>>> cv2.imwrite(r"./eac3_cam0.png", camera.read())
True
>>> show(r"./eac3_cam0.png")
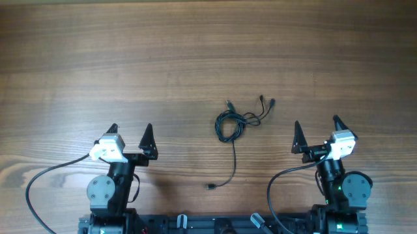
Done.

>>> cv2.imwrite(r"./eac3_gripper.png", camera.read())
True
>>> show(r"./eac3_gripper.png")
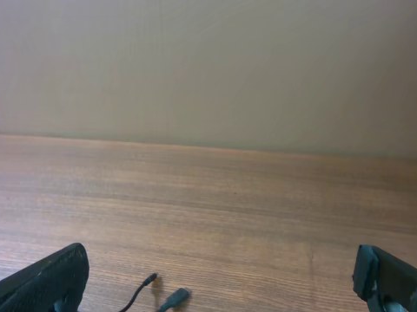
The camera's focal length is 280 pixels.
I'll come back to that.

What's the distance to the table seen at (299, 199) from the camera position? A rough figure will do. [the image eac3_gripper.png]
441 mm
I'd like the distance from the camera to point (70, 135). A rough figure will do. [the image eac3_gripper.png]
721 mm
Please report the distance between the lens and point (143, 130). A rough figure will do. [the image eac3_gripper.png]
671 mm
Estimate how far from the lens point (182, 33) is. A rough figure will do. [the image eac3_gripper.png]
559 mm
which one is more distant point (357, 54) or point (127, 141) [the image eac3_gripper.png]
Point (127, 141)
